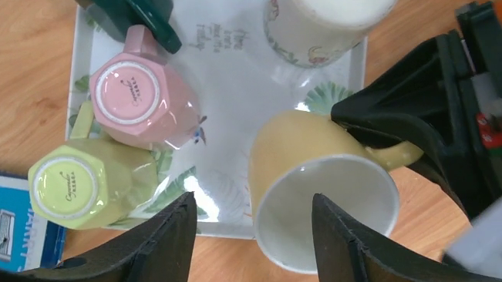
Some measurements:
(1) If x were measured leftward from the right edge, which of the pink mug located at (147, 114) and the image centre would have the higher x, the object or the centre?
Solution: the object
(2) If the gripper needs to reach the pink mug located at (147, 114), does it go right or left from the camera's viewpoint?
Solution: left
(3) In an upside-down mirrored copy of this picture, flipped only top to bottom, which half holds the yellow-green mug located at (92, 180): left or right?
Solution: left
(4) Would a gripper entering from the right border of the photo reach the yellow-green mug located at (92, 180) sooner than one entering from the left border?
Solution: no
